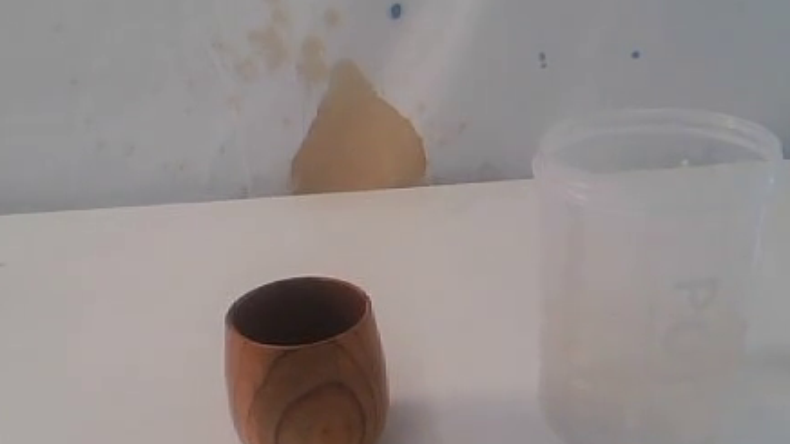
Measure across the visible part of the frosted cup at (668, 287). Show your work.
True size: about 8.7 cm
Edges: (542, 262), (746, 303)
Size in pixels = sqrt((746 - 542)^2 + (303 - 262)^2) = 208 px
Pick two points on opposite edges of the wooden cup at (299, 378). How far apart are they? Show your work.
True size: about 7.0 cm
Edges: (229, 389), (384, 367)
Size in pixels = sqrt((384 - 229)^2 + (389 - 367)^2) = 157 px
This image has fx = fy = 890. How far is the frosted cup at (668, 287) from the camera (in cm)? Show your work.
Distance from the camera = focal length * true size / size in pixels = 890 * 8.7 / 208 = 37.2 cm
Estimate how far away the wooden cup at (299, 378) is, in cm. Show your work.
Distance from the camera = focal length * true size / size in pixels = 890 * 7.0 / 157 = 39.7 cm
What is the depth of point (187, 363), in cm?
53.0
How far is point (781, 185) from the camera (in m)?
0.718
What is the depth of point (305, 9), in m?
0.729
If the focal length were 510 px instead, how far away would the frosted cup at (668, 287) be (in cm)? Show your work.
Distance from the camera = focal length * true size / size in pixels = 510 * 8.7 / 208 = 21.3 cm
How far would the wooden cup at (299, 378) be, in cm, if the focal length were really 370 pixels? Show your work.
Distance from the camera = focal length * true size / size in pixels = 370 * 7.0 / 157 = 16.5 cm
